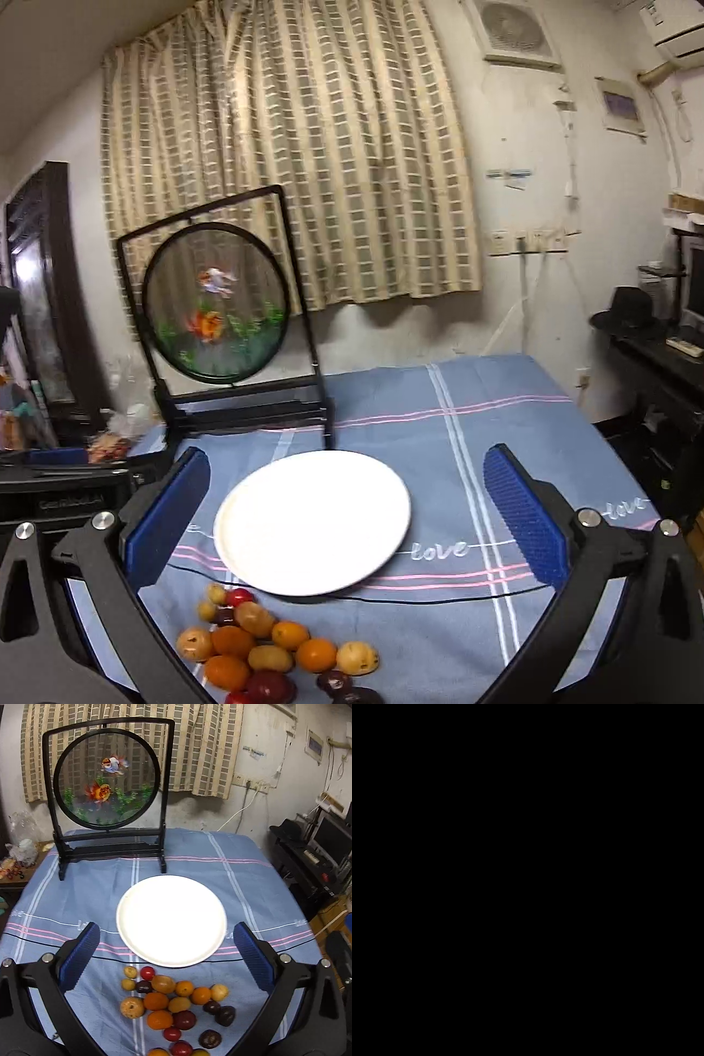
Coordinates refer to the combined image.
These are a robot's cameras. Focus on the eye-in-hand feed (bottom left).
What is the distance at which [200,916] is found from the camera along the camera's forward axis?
41.2cm

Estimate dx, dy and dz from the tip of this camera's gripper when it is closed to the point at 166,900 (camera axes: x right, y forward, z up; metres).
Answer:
(-0.016, 0.305, -0.023)

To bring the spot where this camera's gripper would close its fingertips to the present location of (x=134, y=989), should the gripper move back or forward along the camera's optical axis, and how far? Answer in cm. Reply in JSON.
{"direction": "forward", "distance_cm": 13.5}

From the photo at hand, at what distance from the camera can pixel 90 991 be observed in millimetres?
242

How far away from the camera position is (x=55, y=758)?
1.993 ft

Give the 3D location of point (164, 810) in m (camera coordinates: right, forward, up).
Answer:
(-0.032, 0.462, 0.204)

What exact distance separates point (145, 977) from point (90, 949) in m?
0.239

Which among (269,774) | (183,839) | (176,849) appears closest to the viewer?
(176,849)

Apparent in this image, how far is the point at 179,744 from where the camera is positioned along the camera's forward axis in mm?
713

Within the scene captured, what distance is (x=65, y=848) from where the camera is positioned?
0.462m

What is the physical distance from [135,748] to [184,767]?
0.666m

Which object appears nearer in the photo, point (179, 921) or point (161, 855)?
point (179, 921)

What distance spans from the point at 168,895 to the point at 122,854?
220 mm

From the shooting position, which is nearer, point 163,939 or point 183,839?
point 163,939

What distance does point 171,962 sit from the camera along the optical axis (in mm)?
310

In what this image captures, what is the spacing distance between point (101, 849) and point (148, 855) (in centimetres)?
16.6

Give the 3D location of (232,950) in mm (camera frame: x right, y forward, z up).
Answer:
(135, 354, -168)

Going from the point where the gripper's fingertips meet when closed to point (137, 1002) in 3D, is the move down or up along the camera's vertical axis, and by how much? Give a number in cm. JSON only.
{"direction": "down", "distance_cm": 19.1}

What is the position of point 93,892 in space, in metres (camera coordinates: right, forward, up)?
(-0.229, 0.423, -0.038)

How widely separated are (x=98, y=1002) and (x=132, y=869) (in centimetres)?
39.8

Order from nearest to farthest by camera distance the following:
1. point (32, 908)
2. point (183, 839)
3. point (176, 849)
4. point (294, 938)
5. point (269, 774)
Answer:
1. point (32, 908)
2. point (294, 938)
3. point (176, 849)
4. point (183, 839)
5. point (269, 774)

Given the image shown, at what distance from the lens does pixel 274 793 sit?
1.052 meters

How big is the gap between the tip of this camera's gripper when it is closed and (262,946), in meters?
0.078

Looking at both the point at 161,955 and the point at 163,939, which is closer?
the point at 161,955

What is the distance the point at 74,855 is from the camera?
484 mm

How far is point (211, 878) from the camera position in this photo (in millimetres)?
518

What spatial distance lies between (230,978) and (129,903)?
0.299m
